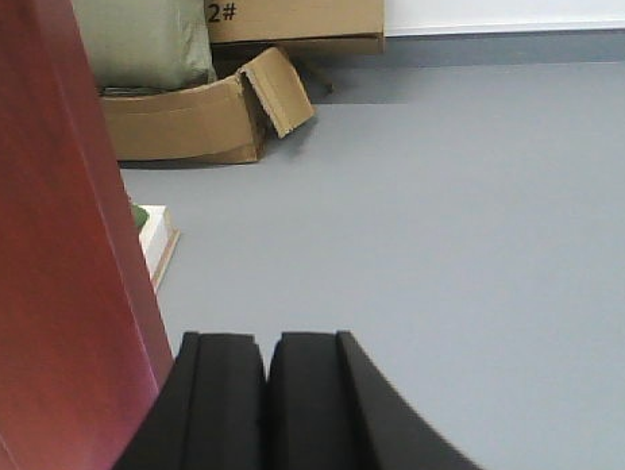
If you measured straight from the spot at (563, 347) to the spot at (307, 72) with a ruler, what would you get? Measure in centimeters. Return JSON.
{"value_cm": 126.2}
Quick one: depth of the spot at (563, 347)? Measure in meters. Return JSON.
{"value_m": 1.288}
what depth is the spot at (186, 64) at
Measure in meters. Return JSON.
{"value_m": 1.637}
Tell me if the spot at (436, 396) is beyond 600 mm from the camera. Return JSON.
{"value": true}
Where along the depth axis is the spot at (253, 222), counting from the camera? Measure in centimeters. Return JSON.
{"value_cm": 165.2}
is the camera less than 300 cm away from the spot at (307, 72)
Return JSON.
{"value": true}
